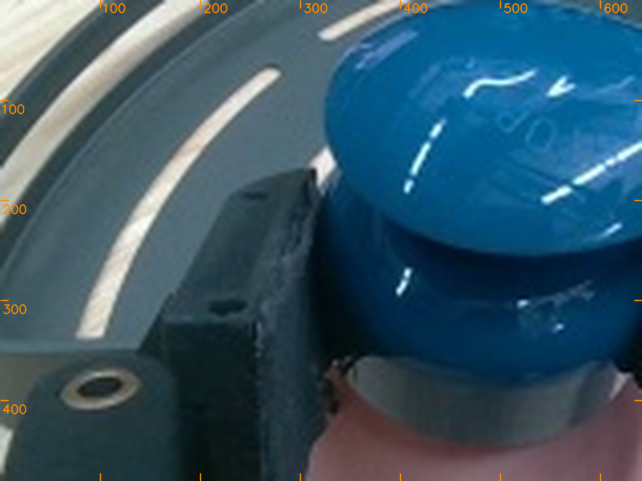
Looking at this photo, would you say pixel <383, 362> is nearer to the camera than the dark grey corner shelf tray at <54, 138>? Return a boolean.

True

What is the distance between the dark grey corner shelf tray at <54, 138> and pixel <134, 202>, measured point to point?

About 3.7 cm, straight-line.

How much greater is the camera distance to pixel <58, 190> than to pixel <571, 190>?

Something like 19.4 cm.

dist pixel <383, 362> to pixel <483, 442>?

Roughly 1.4 cm in a straight line.

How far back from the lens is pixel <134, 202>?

Its depth is about 26.7 cm.

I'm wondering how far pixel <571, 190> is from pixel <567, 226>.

Straight line: 0.3 cm.

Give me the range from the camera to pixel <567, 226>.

7.6 cm, roughly.

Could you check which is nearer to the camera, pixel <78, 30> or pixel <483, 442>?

That's pixel <483, 442>.

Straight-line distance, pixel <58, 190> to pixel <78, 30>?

Looks like 4.8 cm.

